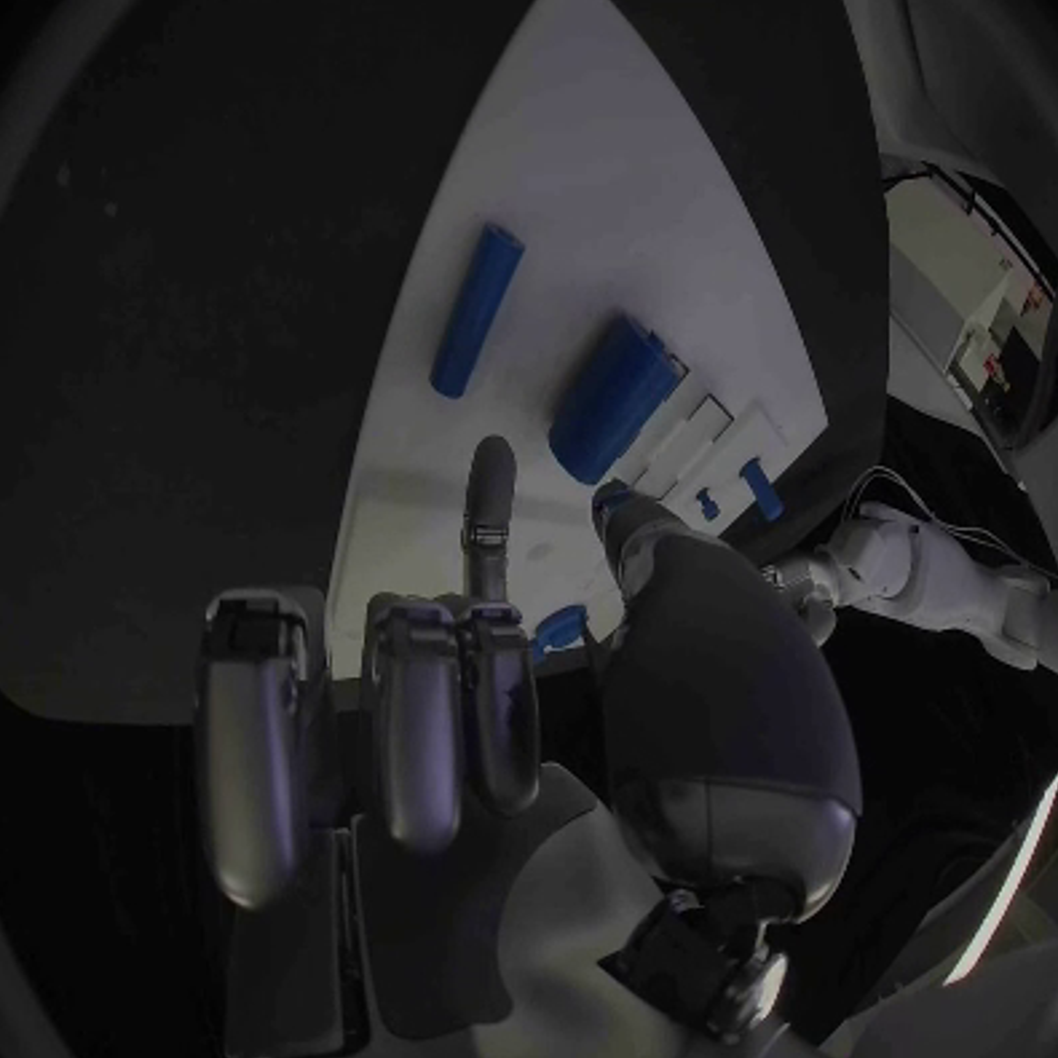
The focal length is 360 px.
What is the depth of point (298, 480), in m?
0.151
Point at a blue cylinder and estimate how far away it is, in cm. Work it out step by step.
Location: (496, 253)
Edge pixels: (442, 391), (506, 232)
Apparent span = √((506 - 442)² + (391 - 232)²) = 171 px
Real span ≈ 5.5 cm
Depth = focal length · real span / apparent span = 360 · 5.5 / 171 = 11.6 cm
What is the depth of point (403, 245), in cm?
10.3
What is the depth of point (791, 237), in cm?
13.6
